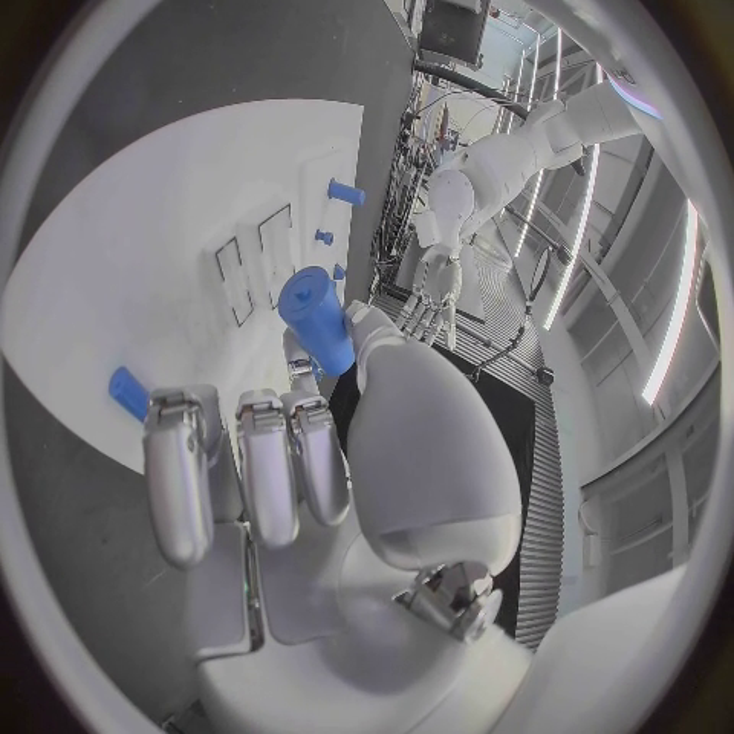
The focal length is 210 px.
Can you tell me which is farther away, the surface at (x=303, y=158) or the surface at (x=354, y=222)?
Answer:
the surface at (x=354, y=222)
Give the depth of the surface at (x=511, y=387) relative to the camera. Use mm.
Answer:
~1242 mm
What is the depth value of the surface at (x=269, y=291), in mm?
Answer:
~162 mm
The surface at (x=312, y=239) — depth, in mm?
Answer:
~222 mm
